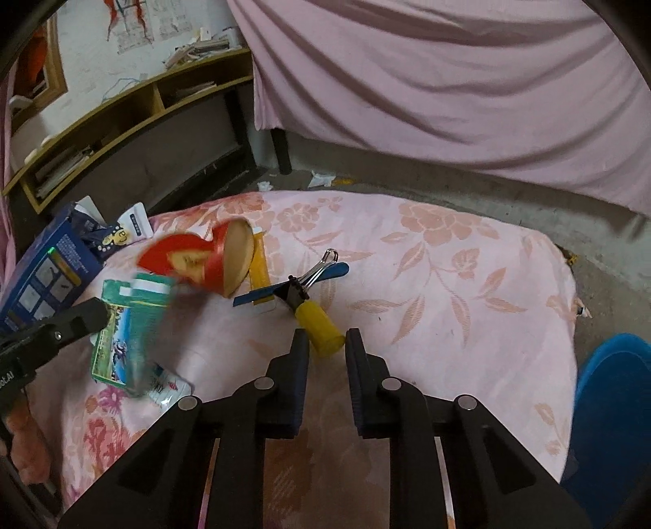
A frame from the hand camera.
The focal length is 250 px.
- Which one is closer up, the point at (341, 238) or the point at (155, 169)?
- the point at (341, 238)
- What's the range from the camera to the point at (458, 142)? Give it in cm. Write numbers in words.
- sixty-five centimetres
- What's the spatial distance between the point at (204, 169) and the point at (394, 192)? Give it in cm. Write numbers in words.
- ninety-five centimetres
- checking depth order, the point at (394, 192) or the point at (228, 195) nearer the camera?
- the point at (394, 192)
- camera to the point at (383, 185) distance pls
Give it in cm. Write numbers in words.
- one hundred six centimetres
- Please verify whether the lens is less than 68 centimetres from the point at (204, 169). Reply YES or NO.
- NO
